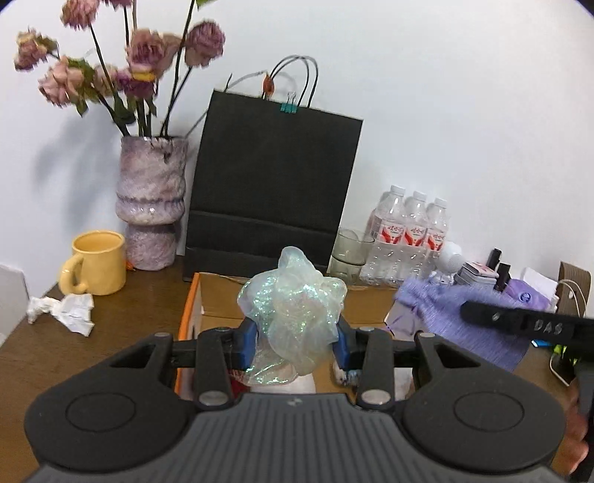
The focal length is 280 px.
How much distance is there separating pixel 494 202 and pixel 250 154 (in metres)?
0.68

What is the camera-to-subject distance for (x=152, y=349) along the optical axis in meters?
0.08

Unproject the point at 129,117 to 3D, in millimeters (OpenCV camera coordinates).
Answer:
(-270, -213, 356)

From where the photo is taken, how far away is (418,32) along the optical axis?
451 mm

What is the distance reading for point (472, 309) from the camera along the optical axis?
6.93 inches

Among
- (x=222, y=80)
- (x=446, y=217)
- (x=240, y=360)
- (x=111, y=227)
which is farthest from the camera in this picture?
(x=446, y=217)

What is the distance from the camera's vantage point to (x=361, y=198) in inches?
23.39

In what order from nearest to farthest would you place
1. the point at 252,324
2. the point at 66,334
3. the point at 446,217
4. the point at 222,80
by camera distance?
the point at 252,324, the point at 66,334, the point at 222,80, the point at 446,217

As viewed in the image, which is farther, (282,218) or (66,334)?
(282,218)

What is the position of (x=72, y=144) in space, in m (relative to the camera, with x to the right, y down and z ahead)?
(-0.508, -0.237, 0.444)

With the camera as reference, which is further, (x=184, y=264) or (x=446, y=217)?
(x=446, y=217)

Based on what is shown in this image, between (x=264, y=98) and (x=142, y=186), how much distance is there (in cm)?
24.5

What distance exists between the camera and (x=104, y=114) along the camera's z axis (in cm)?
43.8

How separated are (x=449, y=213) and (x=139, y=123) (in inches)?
28.08

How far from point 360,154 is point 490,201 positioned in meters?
0.43

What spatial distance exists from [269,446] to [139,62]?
0.40m

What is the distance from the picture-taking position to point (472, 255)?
703 mm

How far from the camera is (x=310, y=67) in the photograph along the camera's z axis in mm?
470

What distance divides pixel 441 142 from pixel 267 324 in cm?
63.8

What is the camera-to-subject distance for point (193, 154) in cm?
48.3

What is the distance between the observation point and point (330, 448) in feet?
0.14

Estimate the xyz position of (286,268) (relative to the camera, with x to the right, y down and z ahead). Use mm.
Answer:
(-5, 10, 136)

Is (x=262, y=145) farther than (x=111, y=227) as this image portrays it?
No
